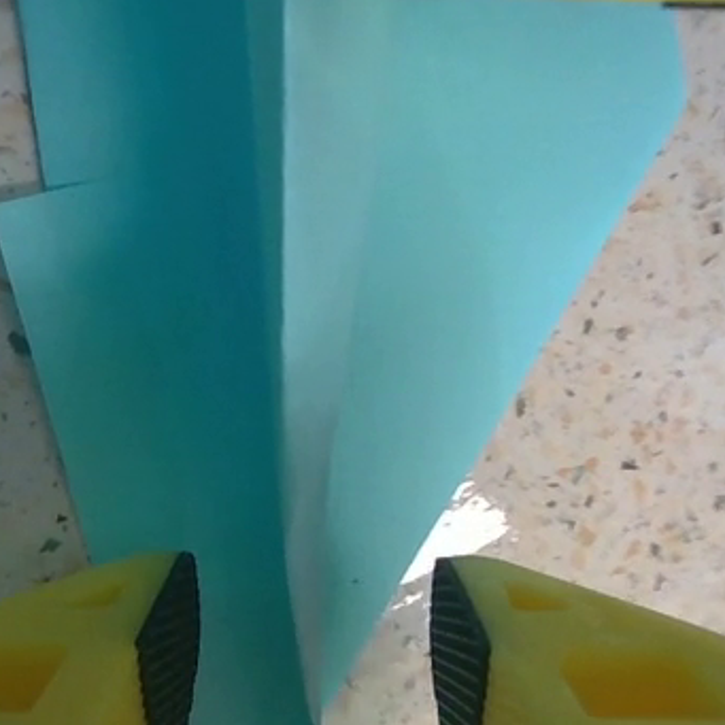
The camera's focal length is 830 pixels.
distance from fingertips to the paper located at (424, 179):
5 cm
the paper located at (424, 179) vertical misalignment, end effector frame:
up by 4 cm
